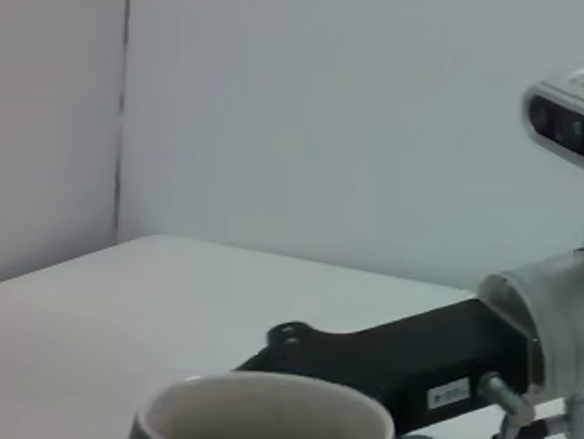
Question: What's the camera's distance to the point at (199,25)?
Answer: approx. 0.895 metres

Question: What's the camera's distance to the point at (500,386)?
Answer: approx. 0.405 metres

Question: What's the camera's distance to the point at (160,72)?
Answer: approx. 0.913 metres

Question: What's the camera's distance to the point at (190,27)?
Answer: approx. 0.897 metres

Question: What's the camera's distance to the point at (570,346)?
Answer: approx. 0.405 metres

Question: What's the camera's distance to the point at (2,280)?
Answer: approx. 0.800 metres

